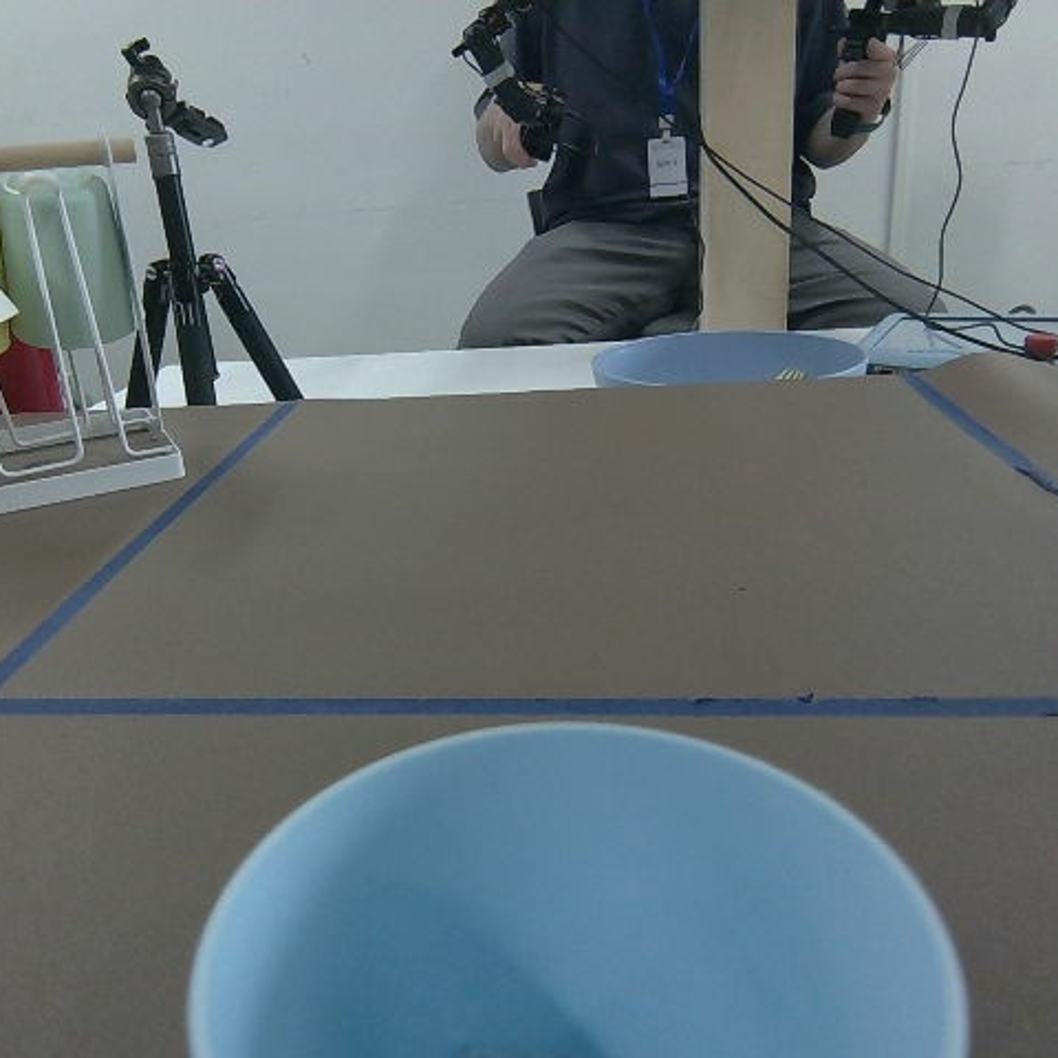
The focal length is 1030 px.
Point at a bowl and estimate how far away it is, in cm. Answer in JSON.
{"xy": [563, 891], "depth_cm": 14.3}
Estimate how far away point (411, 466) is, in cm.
55.0
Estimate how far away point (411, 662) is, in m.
0.345
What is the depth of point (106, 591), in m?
0.422
